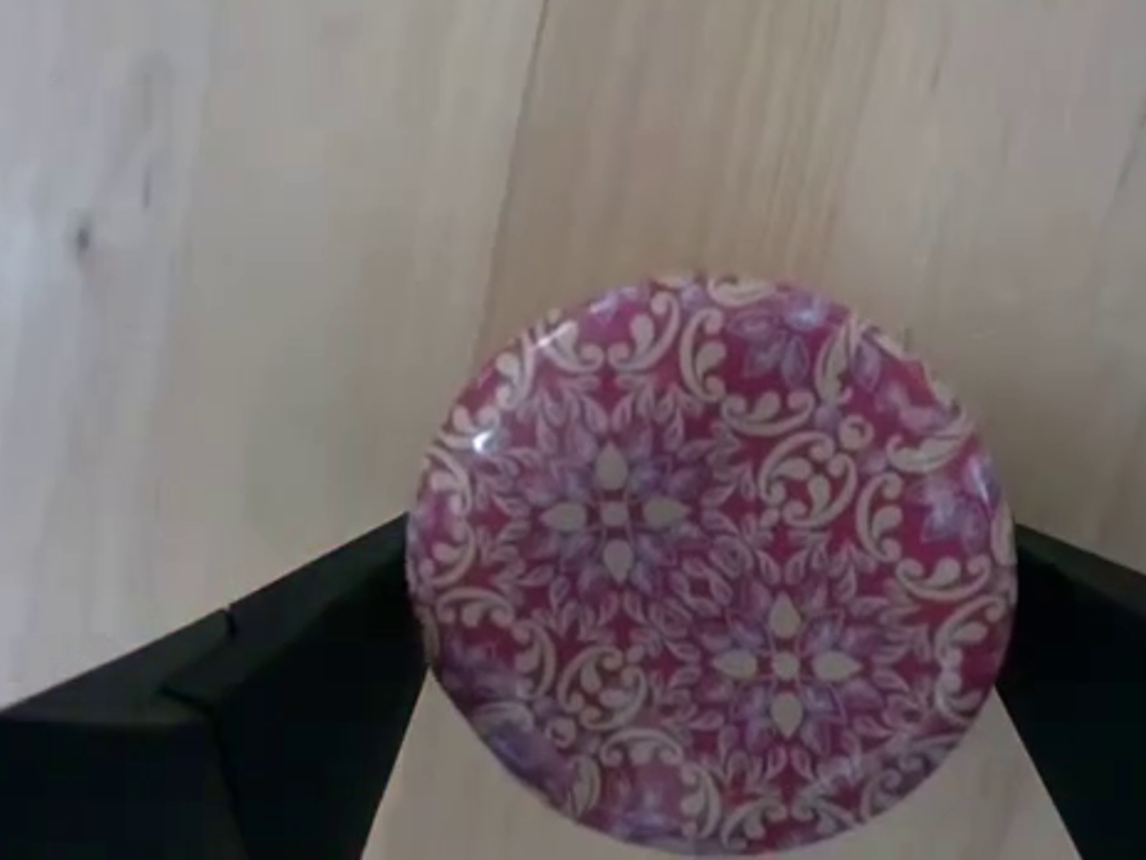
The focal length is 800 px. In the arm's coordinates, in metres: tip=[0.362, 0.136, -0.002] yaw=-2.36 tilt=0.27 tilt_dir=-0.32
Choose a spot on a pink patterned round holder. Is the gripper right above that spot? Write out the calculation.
Pink patterned round holder: pixel (715, 552)
Where the gripper would land: (713, 548)
Error right in the image ≈ 0.001 m
Error up in the image ≈ 0.008 m
Image right, in the arm's axes = (cos(yaw), sin(yaw)) = (cos(-2.36), sin(-2.36)) = (-0.710, -0.704)
Image up, in the arm's axes = (-sin(yaw), cos(yaw)) = (0.704, -0.710)
Move = error right * image right + error up * image up = 0.001 * (-0.710, -0.704) + 0.008 * (0.704, -0.710) = (0.005, -0.006) m
New position = tip + move = (0.362, 0.136) + (0.005, -0.006) = (0.367, 0.130) m
Length of the move = sqrt(0.005^2 + (-0.006)^2) = 0.008 m
Lined up (within 0.02 m)? 0.008 < 0.02, so yes
